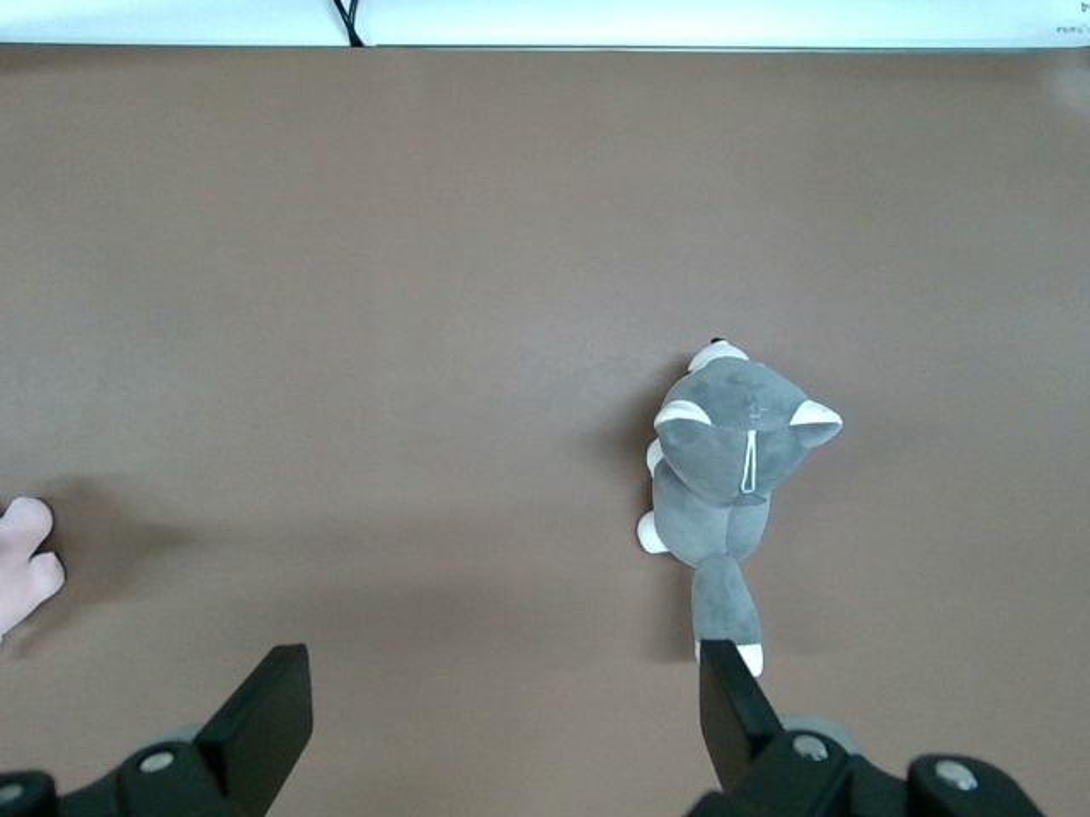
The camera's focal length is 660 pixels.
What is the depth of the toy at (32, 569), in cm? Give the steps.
Physical size: about 9.9 cm
Edges: (32, 499), (32, 611)
Size in the image = 611 - 499 = 112 px
Distance = focal length * physical size / size in the image = 660 * 9.9 / 112 = 58.3 cm
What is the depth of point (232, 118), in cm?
62.6
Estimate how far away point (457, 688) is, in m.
0.622
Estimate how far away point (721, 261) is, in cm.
64.0
